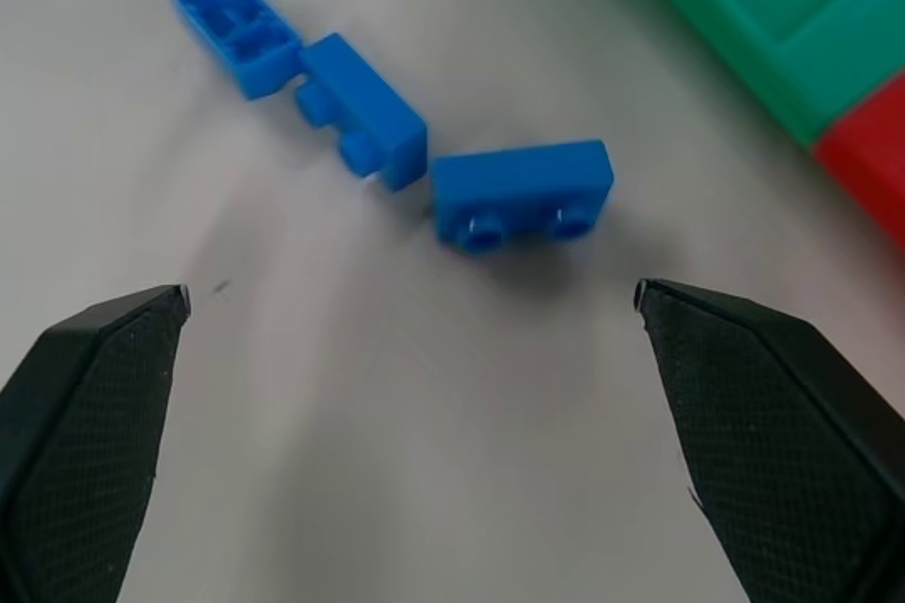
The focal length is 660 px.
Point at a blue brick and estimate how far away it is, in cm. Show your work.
Location: (247, 34)
Edges: (213, 51), (268, 7)
Size in the image = √((268 − 213)² + (51 − 7)²) = 70 px
True size ≈ 1.6 cm
Distance = focal length × true size / size in the image = 660 × 1.6 / 70 = 15.1 cm
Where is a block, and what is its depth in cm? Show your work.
Location: (548, 191)
Edges: (437, 208), (610, 188)
Size in the image = √((610 − 437)² + (208 − 188)²) = 174 px
True size ≈ 3.1 cm
Distance = focal length × true size / size in the image = 660 × 3.1 / 174 = 11.8 cm
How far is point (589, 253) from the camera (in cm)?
12.7
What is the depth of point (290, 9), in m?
0.16
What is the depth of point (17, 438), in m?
0.06
